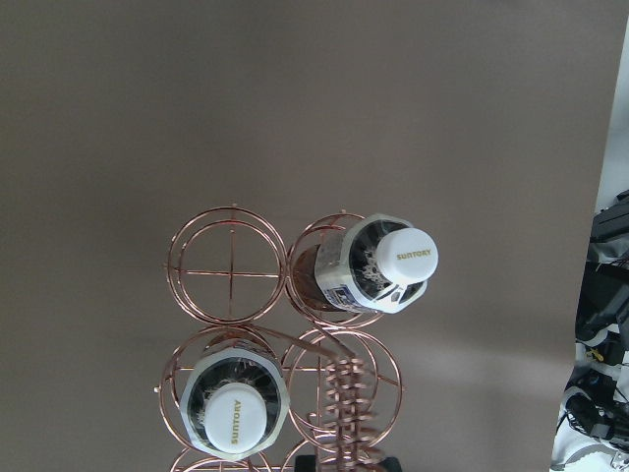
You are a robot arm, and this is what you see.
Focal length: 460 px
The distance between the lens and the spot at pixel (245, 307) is 0.554 m.
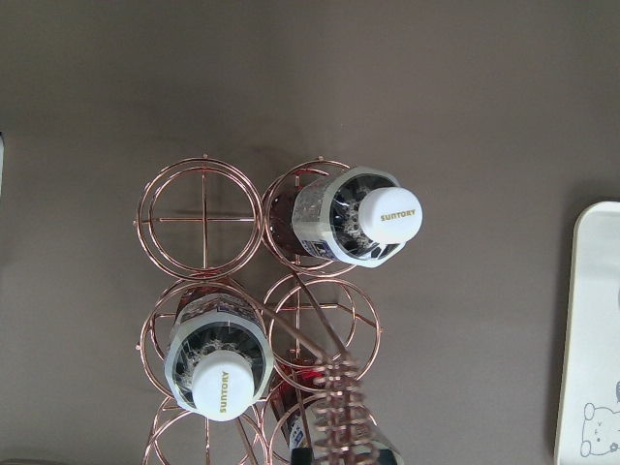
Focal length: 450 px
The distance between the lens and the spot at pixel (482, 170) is 0.467 m.
